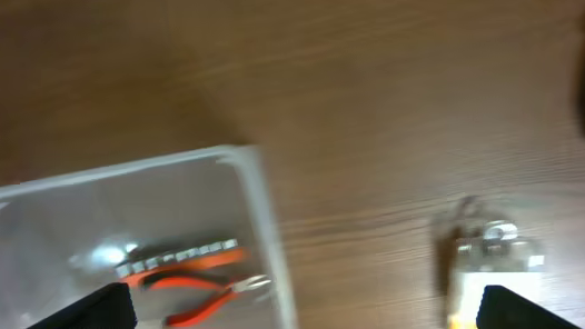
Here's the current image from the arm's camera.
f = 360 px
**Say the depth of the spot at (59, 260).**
36.2 cm

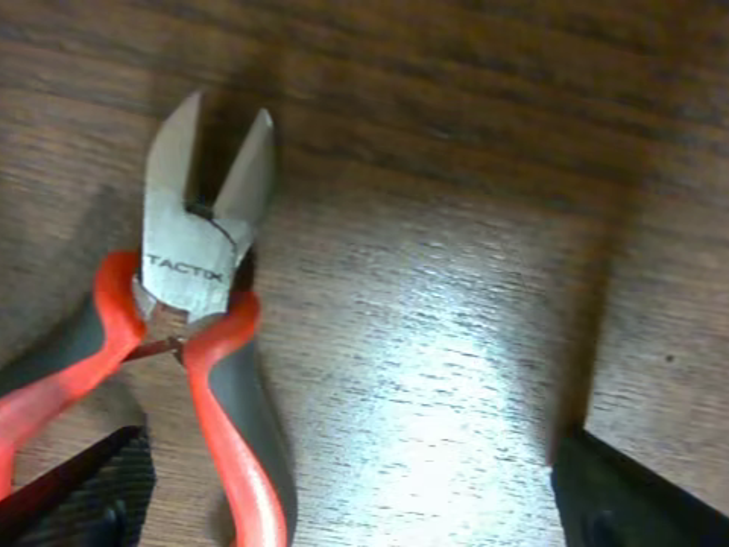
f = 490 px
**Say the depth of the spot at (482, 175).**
6.9 cm

